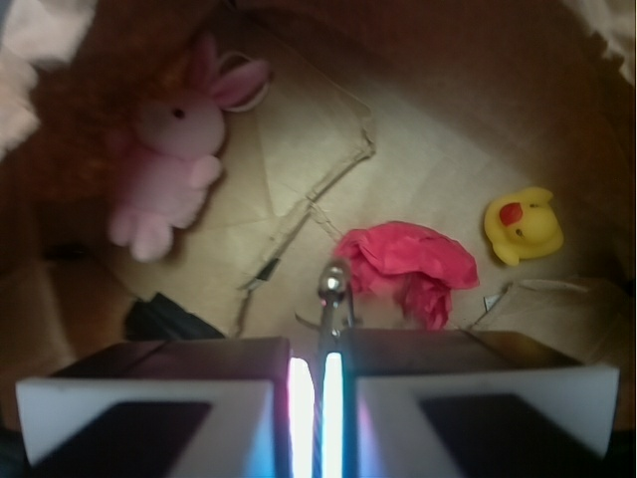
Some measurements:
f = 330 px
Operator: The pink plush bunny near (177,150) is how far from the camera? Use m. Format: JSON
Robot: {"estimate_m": 0.140}
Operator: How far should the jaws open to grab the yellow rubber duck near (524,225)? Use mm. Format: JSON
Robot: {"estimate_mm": 27}
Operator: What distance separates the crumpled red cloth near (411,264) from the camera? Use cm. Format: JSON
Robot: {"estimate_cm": 11.7}
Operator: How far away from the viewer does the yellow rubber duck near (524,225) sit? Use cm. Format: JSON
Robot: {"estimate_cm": 12.5}
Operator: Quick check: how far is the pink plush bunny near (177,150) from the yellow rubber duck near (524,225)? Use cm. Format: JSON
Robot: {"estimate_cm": 14.5}
